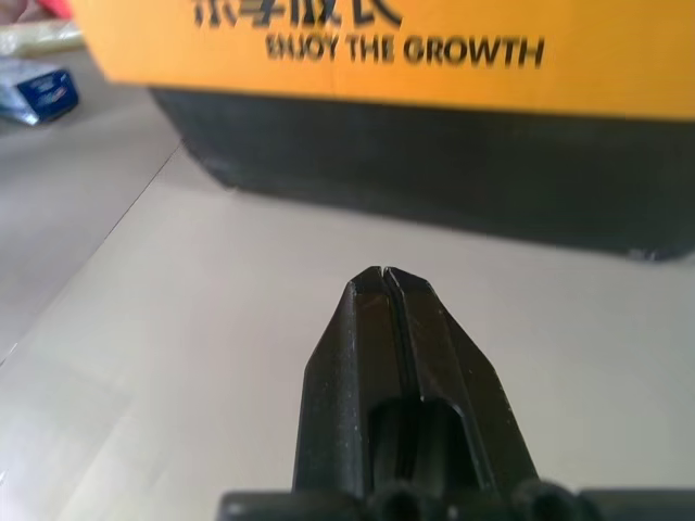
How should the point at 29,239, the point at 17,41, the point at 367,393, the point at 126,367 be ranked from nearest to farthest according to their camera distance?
the point at 367,393 → the point at 126,367 → the point at 29,239 → the point at 17,41

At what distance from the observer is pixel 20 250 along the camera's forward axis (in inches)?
8.66

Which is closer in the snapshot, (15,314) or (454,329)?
(454,329)

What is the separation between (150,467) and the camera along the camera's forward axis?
14.0 cm

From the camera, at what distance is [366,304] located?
75 millimetres

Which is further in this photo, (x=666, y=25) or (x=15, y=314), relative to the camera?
(x=15, y=314)

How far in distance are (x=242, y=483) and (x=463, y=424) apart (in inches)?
3.89

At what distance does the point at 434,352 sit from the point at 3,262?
0.244 metres

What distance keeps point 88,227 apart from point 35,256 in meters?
0.029

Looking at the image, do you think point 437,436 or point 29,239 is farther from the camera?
point 29,239

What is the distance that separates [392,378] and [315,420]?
1.3cm

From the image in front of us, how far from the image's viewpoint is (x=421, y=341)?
6.7 cm

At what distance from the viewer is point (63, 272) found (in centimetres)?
20.4

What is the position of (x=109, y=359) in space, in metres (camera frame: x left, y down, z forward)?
(0.097, 0.040, 0.171)

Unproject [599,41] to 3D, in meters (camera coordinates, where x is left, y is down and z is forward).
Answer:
(-0.059, -0.051, 0.098)

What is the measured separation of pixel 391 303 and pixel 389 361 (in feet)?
0.048

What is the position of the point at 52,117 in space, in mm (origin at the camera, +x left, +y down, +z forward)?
(202, -99, 288)

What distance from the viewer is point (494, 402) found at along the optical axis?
62 mm

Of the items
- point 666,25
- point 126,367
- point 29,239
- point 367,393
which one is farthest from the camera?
point 29,239

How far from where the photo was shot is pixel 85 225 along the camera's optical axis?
0.222 metres

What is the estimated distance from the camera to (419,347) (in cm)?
6.6

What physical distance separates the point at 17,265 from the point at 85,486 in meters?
0.131

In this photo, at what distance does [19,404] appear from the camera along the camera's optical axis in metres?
0.164
